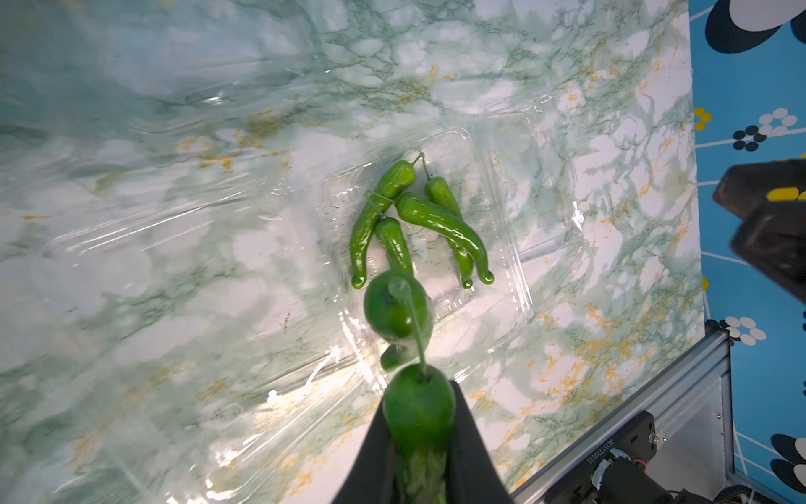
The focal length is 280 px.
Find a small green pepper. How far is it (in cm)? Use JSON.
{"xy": [421, 212], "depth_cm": 21.5}
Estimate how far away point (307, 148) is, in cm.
20.7
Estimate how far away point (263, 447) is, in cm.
21.6
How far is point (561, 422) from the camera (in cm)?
34.3
